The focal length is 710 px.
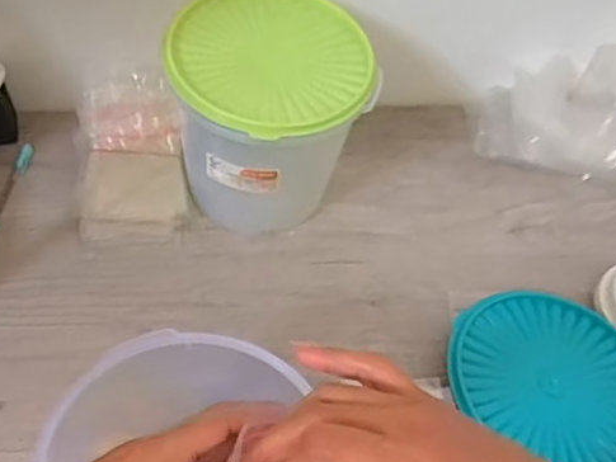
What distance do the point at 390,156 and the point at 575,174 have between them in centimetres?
22.8

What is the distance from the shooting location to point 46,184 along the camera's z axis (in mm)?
801

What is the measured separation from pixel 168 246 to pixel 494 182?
0.417 m

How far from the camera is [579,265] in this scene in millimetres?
837

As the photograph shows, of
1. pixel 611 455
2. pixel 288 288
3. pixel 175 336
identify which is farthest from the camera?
pixel 288 288

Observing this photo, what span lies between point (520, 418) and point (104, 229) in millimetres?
473

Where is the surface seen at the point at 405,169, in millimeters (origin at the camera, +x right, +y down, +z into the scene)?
(119, -75, 888)

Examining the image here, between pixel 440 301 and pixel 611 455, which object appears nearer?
pixel 611 455

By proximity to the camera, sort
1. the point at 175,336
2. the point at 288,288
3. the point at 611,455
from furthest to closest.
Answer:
the point at 288,288
the point at 611,455
the point at 175,336

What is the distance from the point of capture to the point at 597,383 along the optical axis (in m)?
0.732

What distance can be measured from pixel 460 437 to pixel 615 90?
0.748m

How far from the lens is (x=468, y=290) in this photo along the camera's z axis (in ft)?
2.642

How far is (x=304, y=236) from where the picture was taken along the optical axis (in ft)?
2.682

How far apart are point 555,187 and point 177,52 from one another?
1.661 feet

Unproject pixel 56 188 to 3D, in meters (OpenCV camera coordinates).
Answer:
(-0.290, -0.049, 0.800)

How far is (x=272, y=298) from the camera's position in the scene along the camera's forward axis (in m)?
0.767

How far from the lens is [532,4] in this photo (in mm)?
924

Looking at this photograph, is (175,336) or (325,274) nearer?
(175,336)

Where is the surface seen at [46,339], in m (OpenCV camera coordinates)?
(-0.268, 0.111, 0.704)

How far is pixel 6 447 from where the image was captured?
2.099 ft

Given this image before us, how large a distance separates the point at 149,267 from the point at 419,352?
0.997 feet

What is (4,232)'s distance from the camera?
0.766m
